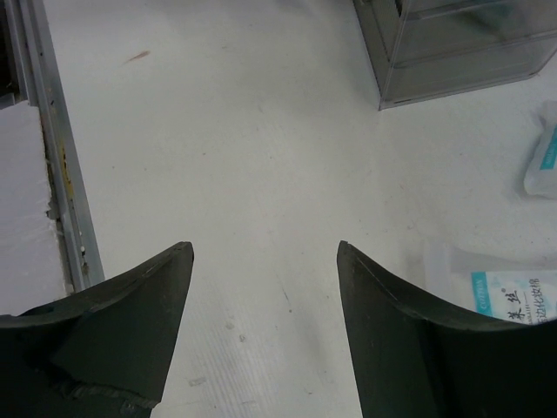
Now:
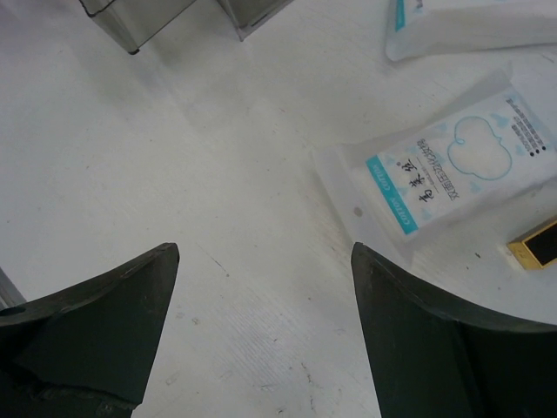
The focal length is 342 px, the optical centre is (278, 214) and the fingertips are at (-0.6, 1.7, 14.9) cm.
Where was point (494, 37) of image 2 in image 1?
out of view
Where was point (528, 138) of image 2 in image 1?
out of view
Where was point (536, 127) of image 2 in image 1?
out of view
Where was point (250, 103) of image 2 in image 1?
[373, 167]
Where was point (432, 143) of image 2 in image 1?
[545, 287]
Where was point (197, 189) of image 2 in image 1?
[295, 220]
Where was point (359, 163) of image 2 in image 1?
[462, 270]
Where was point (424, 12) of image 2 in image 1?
out of view
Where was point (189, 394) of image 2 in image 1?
[207, 404]
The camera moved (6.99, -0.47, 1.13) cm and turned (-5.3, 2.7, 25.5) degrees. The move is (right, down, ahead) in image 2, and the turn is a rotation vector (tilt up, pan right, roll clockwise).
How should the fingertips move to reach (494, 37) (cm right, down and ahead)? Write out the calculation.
Match in image 1: out of view, so can't triangulate
Depth by eye ≈ 27.1 cm
Right of the camera ≈ 17.4 cm
Down from the camera ≈ -14.2 cm
From the fingertips = (right, down, depth) − fingertips = (17.4, -14.2, 27.1) − (-0.6, 1.7, 14.9) = (18.0, -15.9, 12.2) cm
Would closing now pinch that exact spot? no
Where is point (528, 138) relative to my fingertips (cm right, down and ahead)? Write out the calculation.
Match in image 1: out of view, so can't triangulate
Depth by eye ≈ 23.3 cm
Right of the camera ≈ 17.3 cm
Down from the camera ≈ -5.3 cm
From the fingertips = (right, down, depth) − fingertips = (17.3, -5.3, 23.3) − (-0.6, 1.7, 14.9) = (17.9, -7.0, 8.4) cm
Would closing now pinch that exact spot? no
